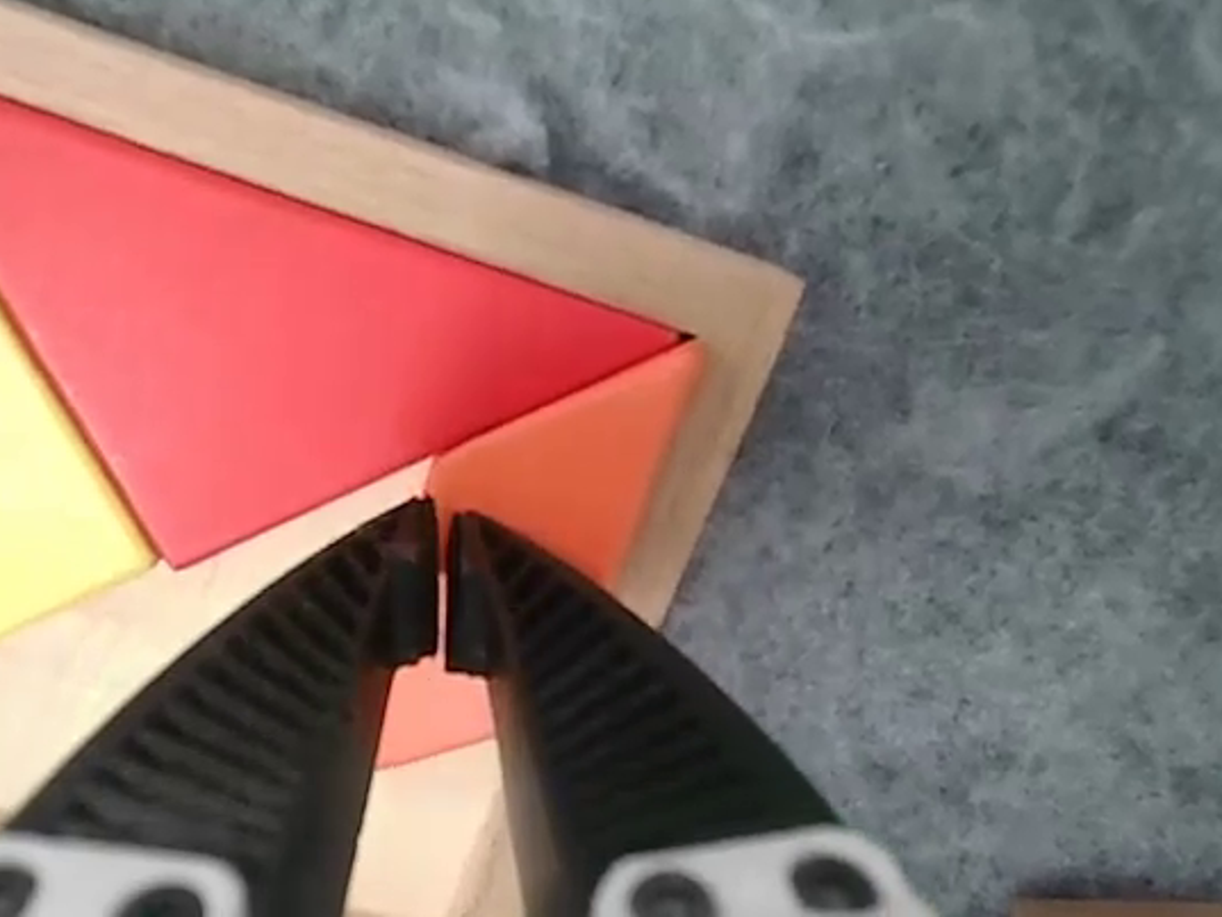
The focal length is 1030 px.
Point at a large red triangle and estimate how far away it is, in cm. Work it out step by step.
Pixel: (258, 349)
Edges: (150, 534), (268, 192)
Apparent size = √((268 - 150)² + (534 - 192)²) = 362 px
Physical size ≈ 4.5 cm
Depth = focal length · physical size / apparent size = 1030 · 4.5 / 362 = 12.8 cm
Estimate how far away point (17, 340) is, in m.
0.12
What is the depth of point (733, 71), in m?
0.12
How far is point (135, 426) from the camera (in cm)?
12.5
